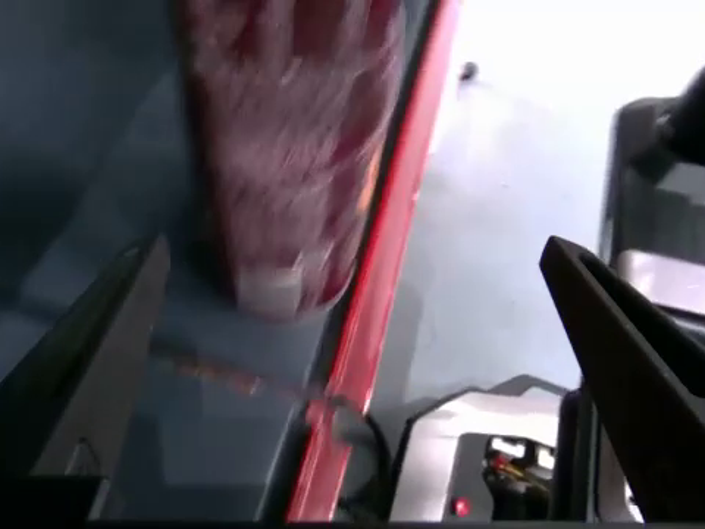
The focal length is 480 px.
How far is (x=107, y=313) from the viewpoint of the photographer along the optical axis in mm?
90

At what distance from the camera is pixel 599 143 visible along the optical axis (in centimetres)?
174.0

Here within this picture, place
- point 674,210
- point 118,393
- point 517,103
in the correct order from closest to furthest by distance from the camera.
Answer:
point 118,393
point 674,210
point 517,103

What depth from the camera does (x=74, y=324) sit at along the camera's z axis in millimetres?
87

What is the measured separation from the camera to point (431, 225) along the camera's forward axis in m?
1.45

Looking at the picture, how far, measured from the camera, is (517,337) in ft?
4.36

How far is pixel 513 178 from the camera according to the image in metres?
1.61

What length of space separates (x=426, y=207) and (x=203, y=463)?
4.380ft

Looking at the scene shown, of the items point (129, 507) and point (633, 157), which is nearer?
point (129, 507)

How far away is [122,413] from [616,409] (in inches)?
3.86

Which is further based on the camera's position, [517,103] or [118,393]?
[517,103]

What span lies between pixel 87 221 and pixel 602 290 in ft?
0.73

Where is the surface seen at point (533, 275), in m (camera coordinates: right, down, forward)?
(0.519, 0.034, 1.434)

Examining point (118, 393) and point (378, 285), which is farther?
point (378, 285)

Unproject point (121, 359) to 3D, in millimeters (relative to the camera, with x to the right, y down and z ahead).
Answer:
(-45, 19, 91)

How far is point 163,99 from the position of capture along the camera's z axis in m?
0.27

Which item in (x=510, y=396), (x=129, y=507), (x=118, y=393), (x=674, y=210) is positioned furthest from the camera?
(x=510, y=396)

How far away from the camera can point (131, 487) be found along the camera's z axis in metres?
0.18

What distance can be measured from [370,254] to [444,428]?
79.5 cm

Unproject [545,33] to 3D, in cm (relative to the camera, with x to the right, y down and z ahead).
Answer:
(76.9, -92.7, 201.3)

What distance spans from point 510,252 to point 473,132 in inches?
17.97

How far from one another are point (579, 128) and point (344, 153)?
6.144 ft

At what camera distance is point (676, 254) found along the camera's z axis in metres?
0.46
